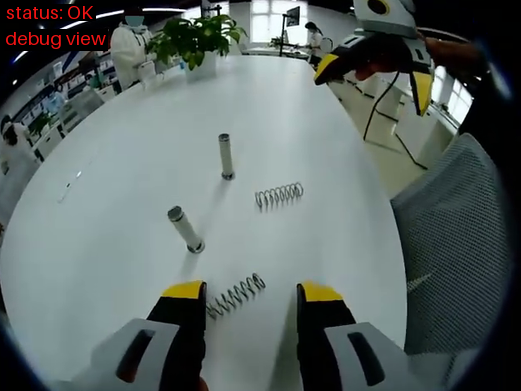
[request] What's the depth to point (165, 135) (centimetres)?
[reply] 29 cm
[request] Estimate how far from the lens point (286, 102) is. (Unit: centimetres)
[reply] 40 cm
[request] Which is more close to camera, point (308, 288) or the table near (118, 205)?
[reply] Point (308, 288)
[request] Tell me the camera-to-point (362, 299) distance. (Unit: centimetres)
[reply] 12 cm
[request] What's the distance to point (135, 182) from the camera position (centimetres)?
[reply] 21 cm
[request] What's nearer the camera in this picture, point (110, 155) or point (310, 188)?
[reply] Point (310, 188)
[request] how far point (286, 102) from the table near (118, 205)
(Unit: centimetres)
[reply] 41 cm
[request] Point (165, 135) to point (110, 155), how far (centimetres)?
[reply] 13 cm
